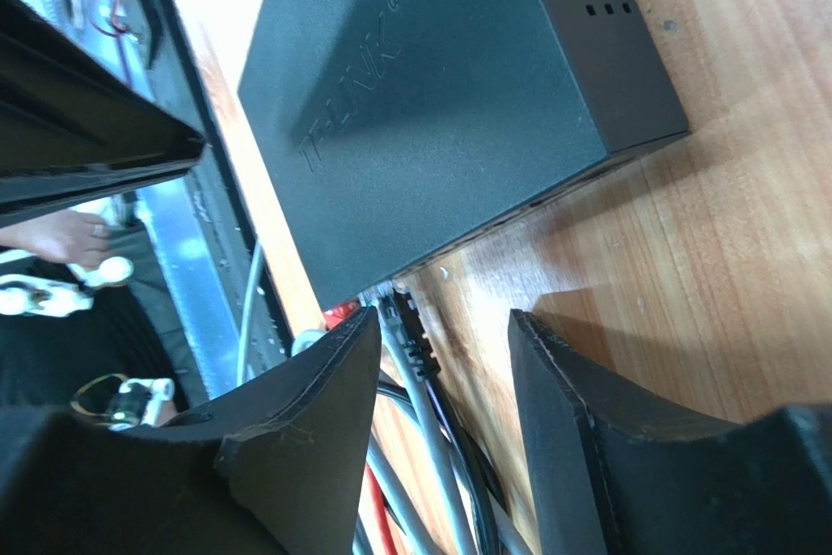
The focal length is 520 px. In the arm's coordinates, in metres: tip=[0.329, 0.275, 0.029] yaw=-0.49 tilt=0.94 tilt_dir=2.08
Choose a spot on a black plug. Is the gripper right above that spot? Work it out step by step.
Black plug: at (417, 336)
Spot straight below the gripper: (494, 301)
Offset right in the image ~ -0.032 m
Offset up in the image ~ -0.026 m
Image right, in the arm's axes = (cos(yaw), sin(yaw)) = (cos(-0.49), sin(-0.49)) = (0.882, -0.471)
Image up, in the arm's axes = (-sin(yaw), cos(yaw)) = (0.471, 0.882)
Move = offset right * image right + offset up * image up = -0.032 * (0.882, -0.471) + (-0.026) * (0.471, 0.882) = (-0.040, -0.008) m
New position = tip + move = (0.329, 0.275) + (-0.040, -0.008) = (0.289, 0.267) m
Length of the move = sqrt((-0.040)**2 + (-0.008)**2) = 0.041 m
Lined up (within 0.02 m)? 0.041 >= 0.02, so no
